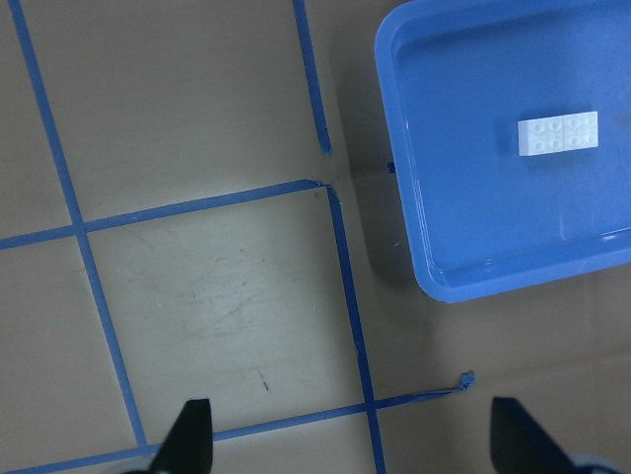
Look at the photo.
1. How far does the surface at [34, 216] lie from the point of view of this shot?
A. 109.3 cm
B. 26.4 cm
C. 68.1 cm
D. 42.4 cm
D
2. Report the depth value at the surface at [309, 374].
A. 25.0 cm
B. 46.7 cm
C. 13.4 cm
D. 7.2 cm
B
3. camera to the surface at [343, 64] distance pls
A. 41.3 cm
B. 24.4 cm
A
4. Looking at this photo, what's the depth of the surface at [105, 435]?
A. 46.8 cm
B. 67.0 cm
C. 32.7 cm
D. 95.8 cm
A
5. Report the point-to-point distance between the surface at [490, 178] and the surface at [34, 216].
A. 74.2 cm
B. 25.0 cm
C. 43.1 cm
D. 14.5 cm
C
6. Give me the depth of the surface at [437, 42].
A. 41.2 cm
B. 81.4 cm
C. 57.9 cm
A
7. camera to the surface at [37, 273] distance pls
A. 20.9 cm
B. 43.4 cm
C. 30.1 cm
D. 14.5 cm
B
